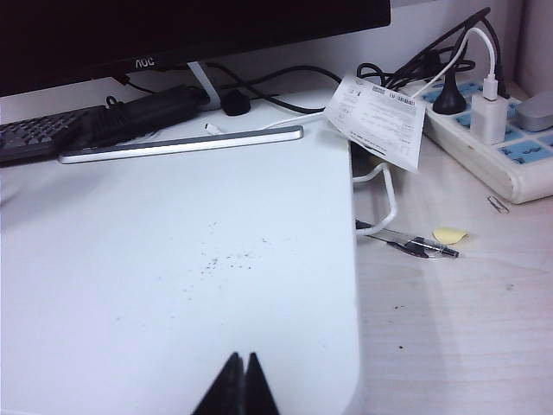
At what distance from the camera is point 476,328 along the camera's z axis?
260 millimetres

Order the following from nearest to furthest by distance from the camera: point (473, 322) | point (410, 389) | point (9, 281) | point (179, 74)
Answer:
point (410, 389), point (473, 322), point (9, 281), point (179, 74)

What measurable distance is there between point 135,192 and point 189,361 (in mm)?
221

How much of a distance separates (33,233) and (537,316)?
1.322 feet

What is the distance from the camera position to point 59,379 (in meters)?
0.213

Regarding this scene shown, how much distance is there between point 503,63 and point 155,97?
1.604ft

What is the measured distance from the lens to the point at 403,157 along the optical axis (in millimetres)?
369

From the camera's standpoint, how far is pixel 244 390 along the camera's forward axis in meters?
0.080

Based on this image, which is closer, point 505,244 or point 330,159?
point 505,244

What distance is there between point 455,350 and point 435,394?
0.114 feet

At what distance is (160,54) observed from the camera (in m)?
0.442

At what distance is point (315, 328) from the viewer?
209 millimetres

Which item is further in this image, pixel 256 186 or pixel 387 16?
pixel 387 16

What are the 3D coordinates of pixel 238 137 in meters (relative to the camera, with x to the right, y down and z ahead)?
(-0.047, -0.076, 0.432)

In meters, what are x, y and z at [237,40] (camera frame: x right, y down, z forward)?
(-0.047, -0.177, 0.421)

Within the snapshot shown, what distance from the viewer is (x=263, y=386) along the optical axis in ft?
0.266

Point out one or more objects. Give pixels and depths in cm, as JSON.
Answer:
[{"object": "white power strip", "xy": [510, 156], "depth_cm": 36.2}, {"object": "printed paper tag", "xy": [378, 118], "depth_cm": 41.7}, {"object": "pen", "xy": [410, 245], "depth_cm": 33.6}]

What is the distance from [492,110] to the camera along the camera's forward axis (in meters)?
0.368
